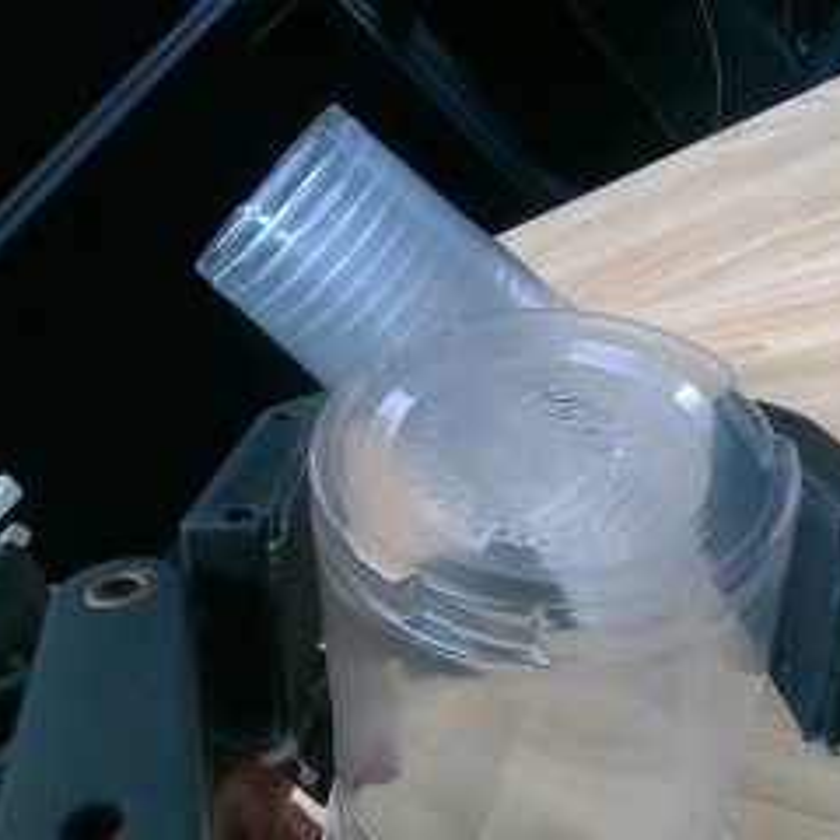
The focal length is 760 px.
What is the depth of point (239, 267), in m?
0.168
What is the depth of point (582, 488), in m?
0.084
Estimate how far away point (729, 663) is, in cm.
7.9
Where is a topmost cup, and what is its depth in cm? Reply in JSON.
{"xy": [344, 257], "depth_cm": 16.6}
